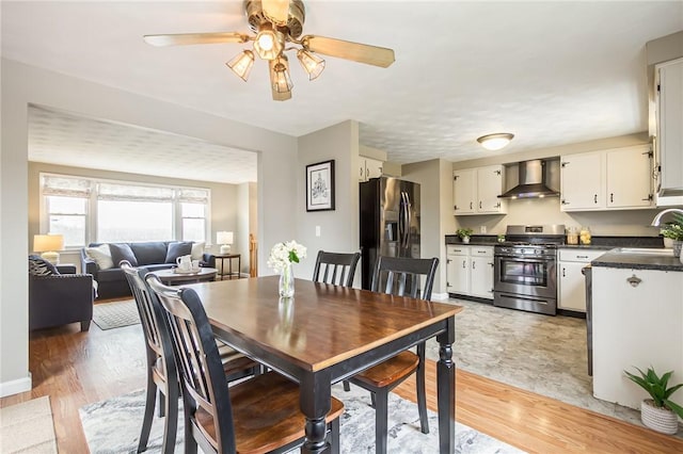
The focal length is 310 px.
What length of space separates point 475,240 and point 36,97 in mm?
5636

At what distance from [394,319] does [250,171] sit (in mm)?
5659

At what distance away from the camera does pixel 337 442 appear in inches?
47.3

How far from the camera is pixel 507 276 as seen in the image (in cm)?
450

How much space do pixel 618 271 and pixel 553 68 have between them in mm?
1498

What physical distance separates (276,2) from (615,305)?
104 inches

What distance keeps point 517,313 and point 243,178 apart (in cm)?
599

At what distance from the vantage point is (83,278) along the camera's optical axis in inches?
138

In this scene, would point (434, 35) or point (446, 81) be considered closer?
point (434, 35)

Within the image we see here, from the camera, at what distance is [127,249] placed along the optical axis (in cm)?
576

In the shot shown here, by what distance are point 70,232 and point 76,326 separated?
3026 millimetres

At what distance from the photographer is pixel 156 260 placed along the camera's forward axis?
6188mm

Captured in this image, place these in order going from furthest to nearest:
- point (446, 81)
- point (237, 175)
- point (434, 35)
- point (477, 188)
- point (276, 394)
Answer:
point (237, 175) → point (477, 188) → point (446, 81) → point (434, 35) → point (276, 394)

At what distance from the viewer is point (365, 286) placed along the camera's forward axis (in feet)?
11.9

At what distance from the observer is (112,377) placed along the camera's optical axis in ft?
7.89

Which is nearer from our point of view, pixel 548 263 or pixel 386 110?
pixel 386 110

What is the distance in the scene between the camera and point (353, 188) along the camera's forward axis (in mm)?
3365

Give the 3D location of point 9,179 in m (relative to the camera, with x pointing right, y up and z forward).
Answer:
(-2.31, 0.33, 2.16)

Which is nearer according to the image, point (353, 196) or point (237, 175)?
point (353, 196)

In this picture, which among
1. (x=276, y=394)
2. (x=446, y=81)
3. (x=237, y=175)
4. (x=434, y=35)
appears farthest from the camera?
(x=237, y=175)

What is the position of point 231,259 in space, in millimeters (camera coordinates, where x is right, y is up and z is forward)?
(-2664, -785, 7496)

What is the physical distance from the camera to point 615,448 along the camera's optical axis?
1.61 meters

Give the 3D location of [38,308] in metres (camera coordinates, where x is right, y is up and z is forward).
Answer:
(-3.17, -0.86, 3.26)
